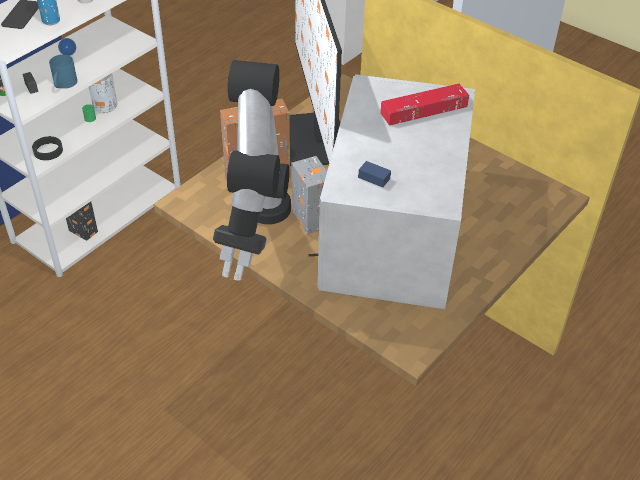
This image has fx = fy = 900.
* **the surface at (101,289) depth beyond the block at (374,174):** 117 centimetres
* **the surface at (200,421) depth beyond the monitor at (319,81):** 50 centimetres
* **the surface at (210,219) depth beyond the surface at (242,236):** 42 centimetres
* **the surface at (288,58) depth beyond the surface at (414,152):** 208 centimetres
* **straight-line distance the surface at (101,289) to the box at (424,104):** 150 centimetres
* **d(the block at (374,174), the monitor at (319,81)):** 41 centimetres
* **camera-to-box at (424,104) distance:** 207 centimetres
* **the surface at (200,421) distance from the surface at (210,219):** 77 centimetres
